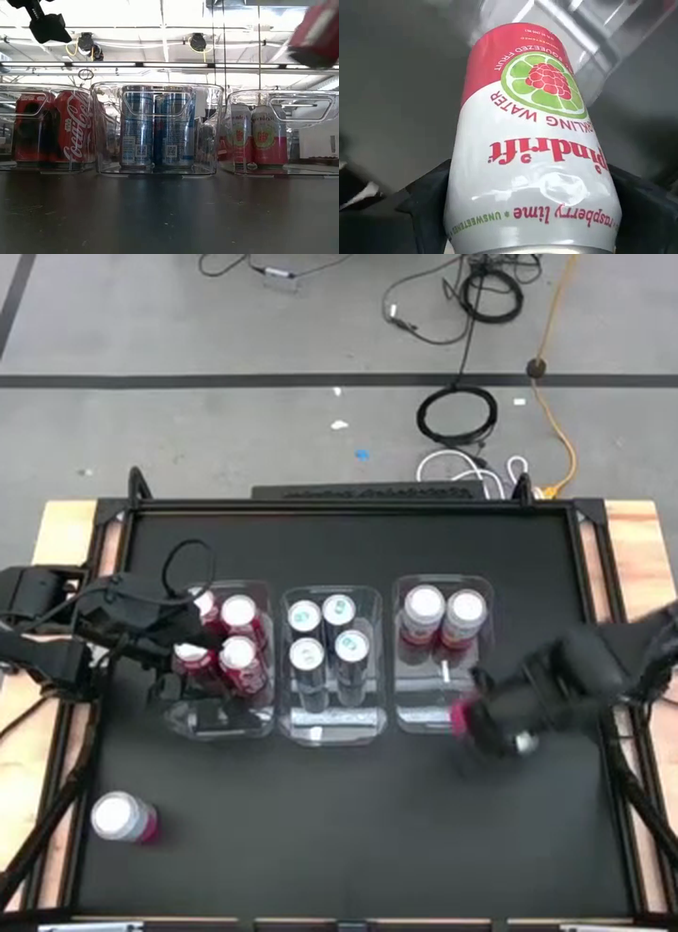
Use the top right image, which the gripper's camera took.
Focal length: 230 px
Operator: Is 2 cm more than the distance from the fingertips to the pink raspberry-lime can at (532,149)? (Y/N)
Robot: N.
